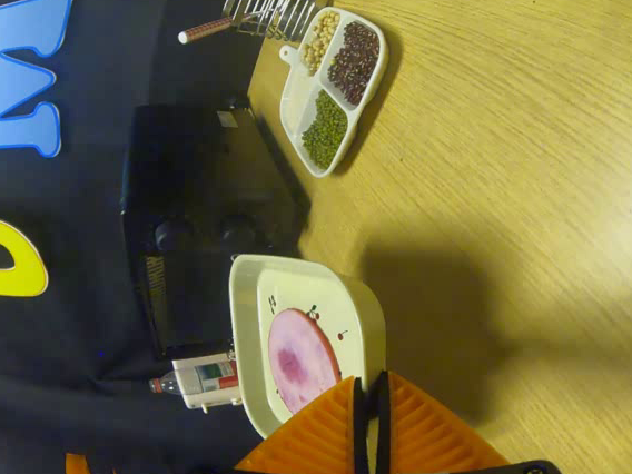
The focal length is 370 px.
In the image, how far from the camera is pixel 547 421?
0.453 ft

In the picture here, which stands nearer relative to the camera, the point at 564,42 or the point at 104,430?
the point at 564,42

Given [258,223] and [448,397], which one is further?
[258,223]

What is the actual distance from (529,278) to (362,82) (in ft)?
0.66

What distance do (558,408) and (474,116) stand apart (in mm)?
190

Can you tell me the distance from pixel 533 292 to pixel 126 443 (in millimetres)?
1327

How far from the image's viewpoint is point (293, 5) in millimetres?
313

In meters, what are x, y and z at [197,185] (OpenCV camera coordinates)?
(-0.117, -0.056, 0.334)

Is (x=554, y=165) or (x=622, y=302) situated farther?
(x=554, y=165)

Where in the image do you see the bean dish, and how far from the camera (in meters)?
(335, 87), 0.291 meters

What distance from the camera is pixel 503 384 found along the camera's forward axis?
6.64 inches

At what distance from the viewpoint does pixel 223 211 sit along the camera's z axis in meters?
0.34

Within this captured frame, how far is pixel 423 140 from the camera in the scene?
216mm

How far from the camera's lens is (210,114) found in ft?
1.49

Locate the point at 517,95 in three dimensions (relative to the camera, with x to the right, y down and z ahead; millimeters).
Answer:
(101, -83, 147)

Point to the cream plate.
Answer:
(275, 290)

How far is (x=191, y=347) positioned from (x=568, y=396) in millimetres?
653

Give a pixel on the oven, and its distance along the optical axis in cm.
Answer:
(203, 218), 33.1 cm

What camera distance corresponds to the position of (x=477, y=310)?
18.6 centimetres

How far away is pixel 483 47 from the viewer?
16.0cm
